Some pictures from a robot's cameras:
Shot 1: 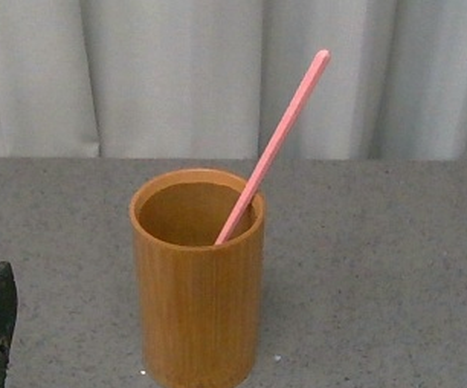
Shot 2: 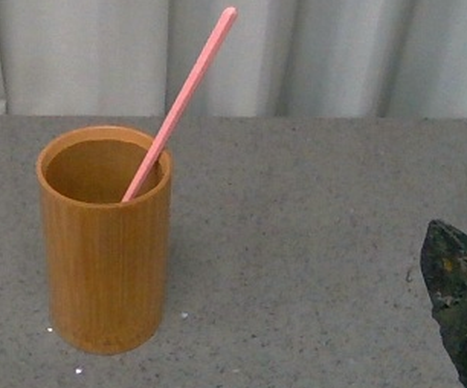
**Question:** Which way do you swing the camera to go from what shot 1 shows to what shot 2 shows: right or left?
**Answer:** right

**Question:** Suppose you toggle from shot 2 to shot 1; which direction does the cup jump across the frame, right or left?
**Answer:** right

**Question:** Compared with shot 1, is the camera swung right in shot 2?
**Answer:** yes

